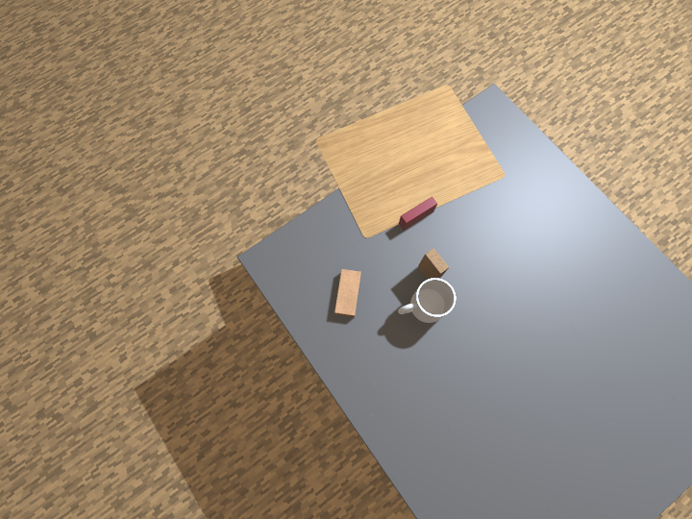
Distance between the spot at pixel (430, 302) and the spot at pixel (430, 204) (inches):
8.1 inches
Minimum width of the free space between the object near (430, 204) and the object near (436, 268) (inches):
3.2 inches
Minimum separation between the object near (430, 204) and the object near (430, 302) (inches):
5.2 inches
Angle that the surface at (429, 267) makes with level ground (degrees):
89°
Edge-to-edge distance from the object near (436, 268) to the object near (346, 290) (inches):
4.8 inches
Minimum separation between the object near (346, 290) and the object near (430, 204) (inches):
5.3 inches
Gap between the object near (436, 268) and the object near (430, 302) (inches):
0.3 inches
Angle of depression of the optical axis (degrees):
74°
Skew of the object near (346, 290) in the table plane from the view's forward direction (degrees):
12°
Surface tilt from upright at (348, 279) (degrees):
90°
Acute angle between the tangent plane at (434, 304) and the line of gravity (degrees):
90°
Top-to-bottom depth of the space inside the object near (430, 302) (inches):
3.3 inches
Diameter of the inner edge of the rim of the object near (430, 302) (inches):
2.6 inches
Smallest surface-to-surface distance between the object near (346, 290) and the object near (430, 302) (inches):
3.3 inches
